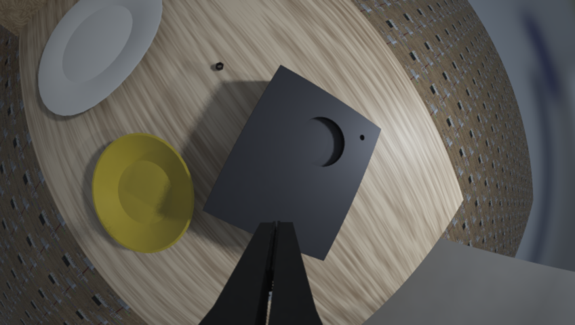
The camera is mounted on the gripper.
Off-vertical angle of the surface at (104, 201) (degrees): 53
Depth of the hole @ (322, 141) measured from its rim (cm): 0.8
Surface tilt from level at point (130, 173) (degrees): 0
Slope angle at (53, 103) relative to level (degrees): 13
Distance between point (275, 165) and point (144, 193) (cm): 16.4
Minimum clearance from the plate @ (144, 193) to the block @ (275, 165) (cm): 1.3
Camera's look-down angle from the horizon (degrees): 76
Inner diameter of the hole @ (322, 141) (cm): 5.4
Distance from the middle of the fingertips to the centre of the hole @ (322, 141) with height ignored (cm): 9.3
